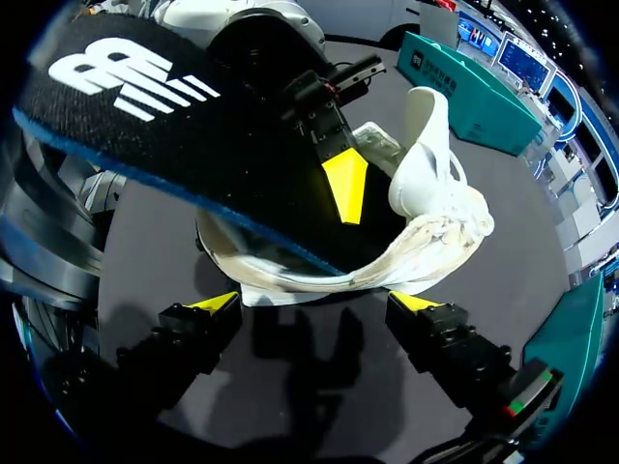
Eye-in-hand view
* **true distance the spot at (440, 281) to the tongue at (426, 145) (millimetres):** 178
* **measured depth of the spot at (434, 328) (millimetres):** 63
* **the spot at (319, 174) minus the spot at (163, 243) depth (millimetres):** -88
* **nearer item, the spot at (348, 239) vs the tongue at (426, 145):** tongue at (426, 145)
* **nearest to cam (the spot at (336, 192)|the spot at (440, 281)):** spot at (336, 192)
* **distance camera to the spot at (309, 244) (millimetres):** 83
